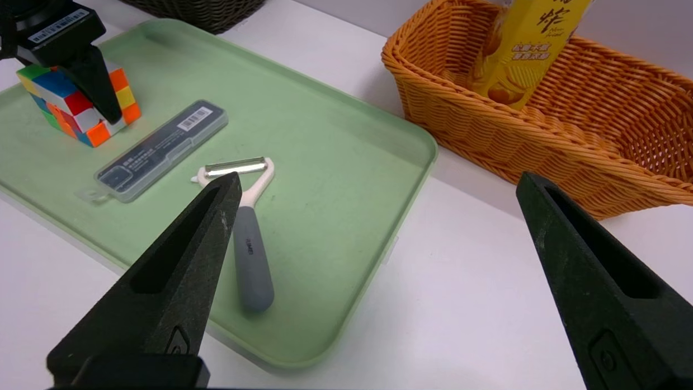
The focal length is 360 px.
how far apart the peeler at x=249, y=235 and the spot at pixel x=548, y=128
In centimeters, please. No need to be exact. about 25cm
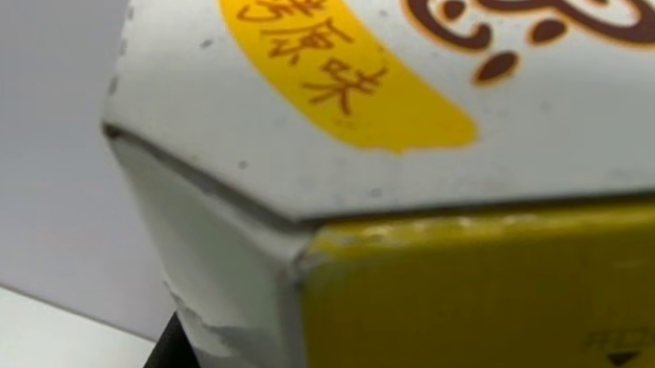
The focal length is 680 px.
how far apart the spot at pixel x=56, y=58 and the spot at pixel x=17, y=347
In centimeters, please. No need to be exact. about 17cm
